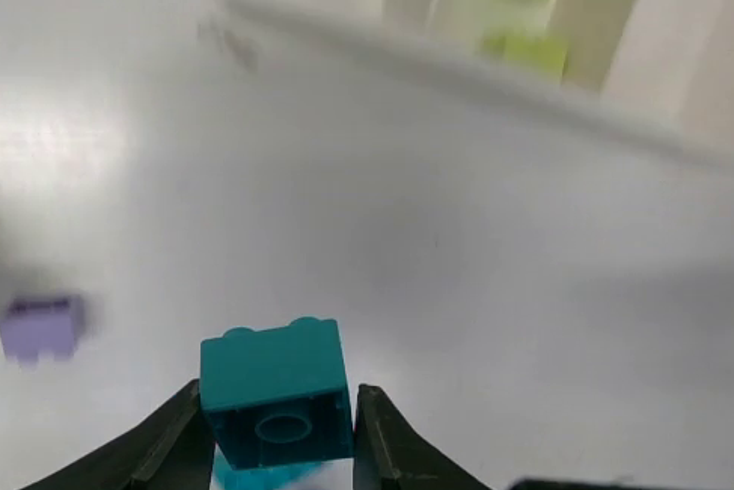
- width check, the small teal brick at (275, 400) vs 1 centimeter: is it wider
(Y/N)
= Y
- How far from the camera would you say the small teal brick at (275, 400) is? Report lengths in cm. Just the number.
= 12.1
